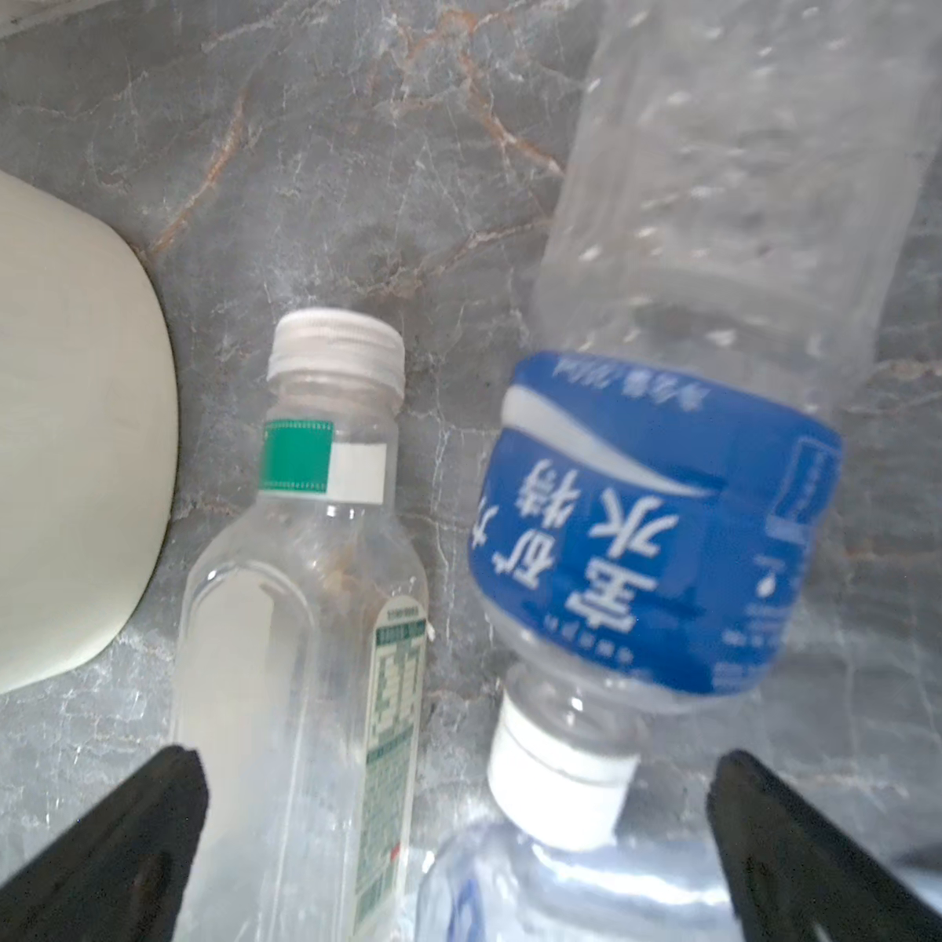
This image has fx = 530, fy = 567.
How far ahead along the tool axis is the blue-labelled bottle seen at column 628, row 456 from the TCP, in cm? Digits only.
2.2

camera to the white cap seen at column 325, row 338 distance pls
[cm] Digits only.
14.7

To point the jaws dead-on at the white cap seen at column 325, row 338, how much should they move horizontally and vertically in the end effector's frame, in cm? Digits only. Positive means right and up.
-3.5, 5.2

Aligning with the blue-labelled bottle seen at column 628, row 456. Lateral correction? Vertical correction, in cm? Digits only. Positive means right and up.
3.1, 4.8

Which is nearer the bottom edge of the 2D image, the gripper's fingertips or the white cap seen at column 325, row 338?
the gripper's fingertips

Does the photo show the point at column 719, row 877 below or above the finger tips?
below

